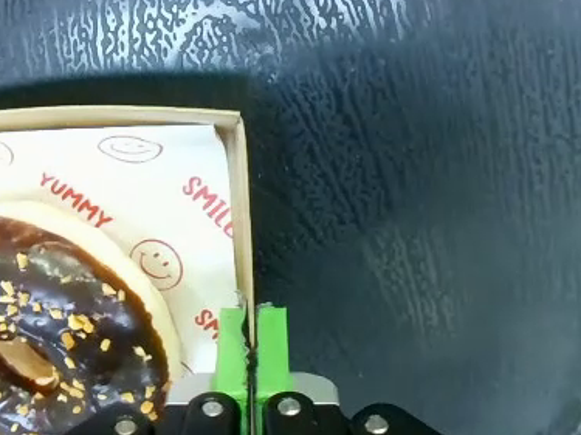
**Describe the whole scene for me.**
A gripper with green fingertips is at the edge of an open box on a dark, textured surface. Inside the box is a chocolate-iced donut with chopped golden bits on top, sitting on white paper printed with red smiley faces and words. The right side of the view is just bare dark surface.

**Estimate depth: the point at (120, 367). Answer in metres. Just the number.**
0.144

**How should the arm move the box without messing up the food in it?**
Hold the box wall firmly and keep it level, moving slowly so the contents don't slide.

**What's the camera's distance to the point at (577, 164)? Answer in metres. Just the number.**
0.163

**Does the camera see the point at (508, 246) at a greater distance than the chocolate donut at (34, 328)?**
yes

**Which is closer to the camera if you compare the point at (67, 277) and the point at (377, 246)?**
point at (67, 277)

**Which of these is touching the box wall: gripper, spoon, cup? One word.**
Gripper

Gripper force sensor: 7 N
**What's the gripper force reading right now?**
7 N

